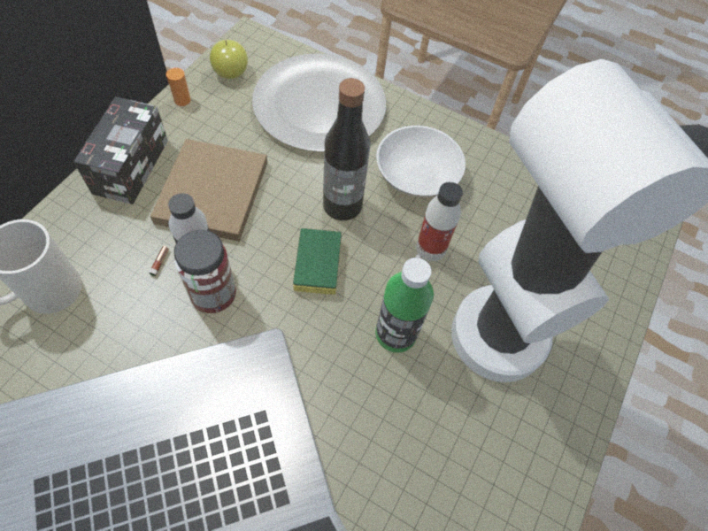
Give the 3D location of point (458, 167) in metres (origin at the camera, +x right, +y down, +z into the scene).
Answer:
(0.161, -0.150, 0.869)

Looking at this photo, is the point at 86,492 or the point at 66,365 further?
the point at 66,365

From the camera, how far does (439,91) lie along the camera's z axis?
2.048 meters

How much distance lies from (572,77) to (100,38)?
1019 mm

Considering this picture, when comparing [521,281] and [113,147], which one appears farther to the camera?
[113,147]

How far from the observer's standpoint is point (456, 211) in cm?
72.5

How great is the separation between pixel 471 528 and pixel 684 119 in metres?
1.959

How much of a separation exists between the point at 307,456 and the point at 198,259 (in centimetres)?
26.1

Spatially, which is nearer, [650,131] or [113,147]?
[650,131]

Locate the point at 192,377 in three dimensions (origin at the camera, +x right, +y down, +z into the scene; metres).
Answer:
(-0.199, 0.138, 0.697)

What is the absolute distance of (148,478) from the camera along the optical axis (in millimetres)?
637

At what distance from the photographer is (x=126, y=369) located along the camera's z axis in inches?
27.46

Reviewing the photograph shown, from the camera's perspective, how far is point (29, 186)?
113.7 centimetres

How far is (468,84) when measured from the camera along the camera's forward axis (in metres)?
2.076

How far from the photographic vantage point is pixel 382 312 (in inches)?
26.84

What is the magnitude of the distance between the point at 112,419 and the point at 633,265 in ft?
2.418

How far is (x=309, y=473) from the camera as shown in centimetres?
65.1
